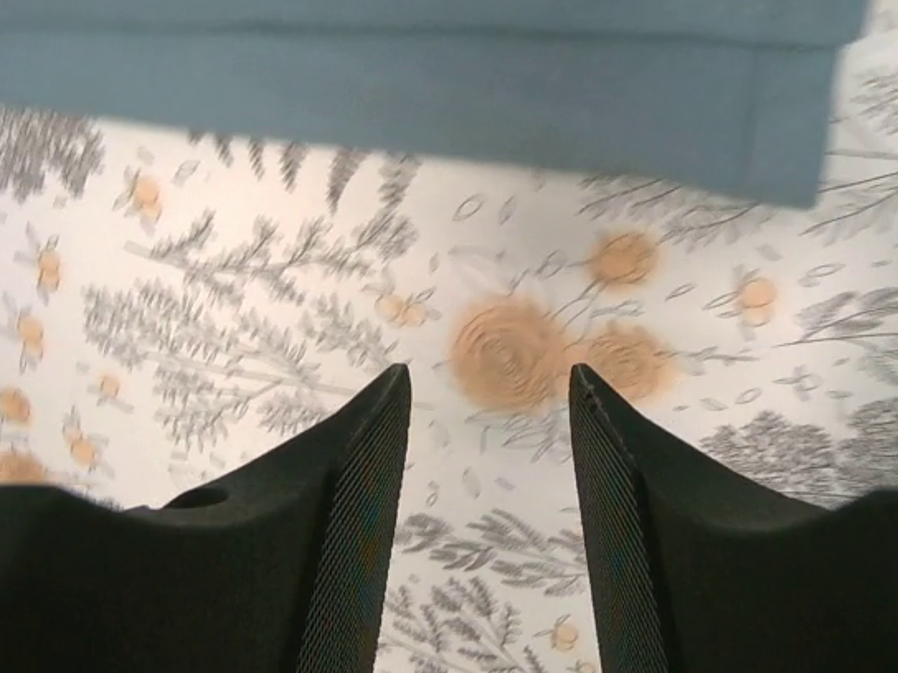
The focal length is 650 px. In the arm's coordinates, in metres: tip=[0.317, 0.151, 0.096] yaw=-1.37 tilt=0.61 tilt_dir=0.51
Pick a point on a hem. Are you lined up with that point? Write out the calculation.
Hem: at (428, 47)
Where the gripper would land, going straight down: (541, 282)
Error right in the image ≈ -0.038 m
Error up in the image ≈ 0.078 m
Image right, in the arm's axes = (cos(yaw), sin(yaw)) = (cos(-1.37), sin(-1.37)) = (0.199, -0.980)
Image up, in the arm's axes = (-sin(yaw), cos(yaw)) = (0.980, 0.199)
Move = error right × image right + error up × image up = -0.038 × (0.199, -0.980) + 0.078 × (0.980, 0.199) = (0.069, 0.053) m
Target = tip + move = (0.317, 0.151) + (0.069, 0.053) = (0.386, 0.204) m
Length of the move = √(0.069² + 0.053²) = 0.087 m
Lined up (within 0.02 m)? 0.087 ≥ 0.02, so no
